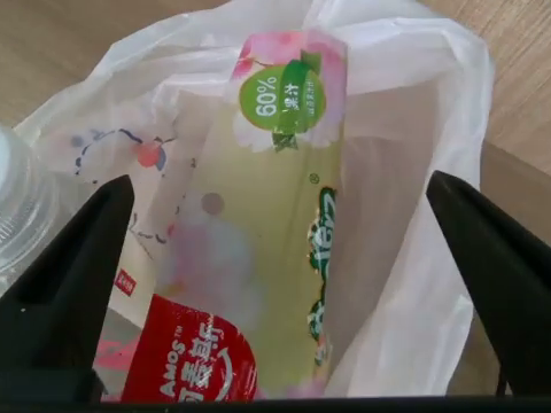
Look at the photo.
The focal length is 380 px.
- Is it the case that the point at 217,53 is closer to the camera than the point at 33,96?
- yes
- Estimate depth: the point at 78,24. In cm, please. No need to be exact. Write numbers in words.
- thirty-four centimetres
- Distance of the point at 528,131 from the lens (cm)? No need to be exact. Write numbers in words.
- thirty-five centimetres
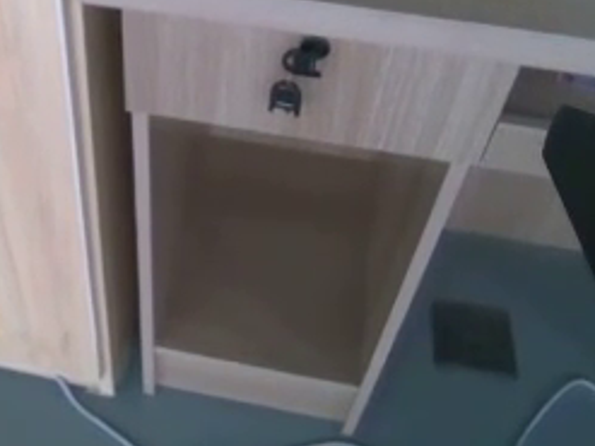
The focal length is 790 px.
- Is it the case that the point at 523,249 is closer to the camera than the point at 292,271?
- no
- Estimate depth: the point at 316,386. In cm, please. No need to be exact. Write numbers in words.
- one hundred one centimetres
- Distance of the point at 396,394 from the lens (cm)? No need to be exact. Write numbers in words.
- one hundred thirteen centimetres
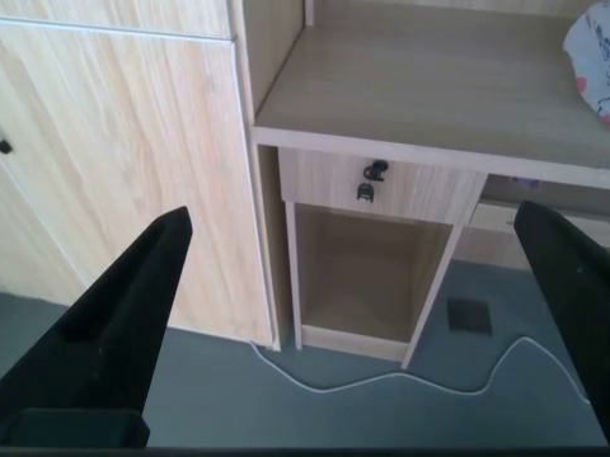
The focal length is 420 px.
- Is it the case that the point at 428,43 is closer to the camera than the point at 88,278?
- yes
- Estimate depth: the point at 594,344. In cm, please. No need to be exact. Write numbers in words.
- nine centimetres
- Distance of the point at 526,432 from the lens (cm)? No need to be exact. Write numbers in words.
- ninety-five centimetres
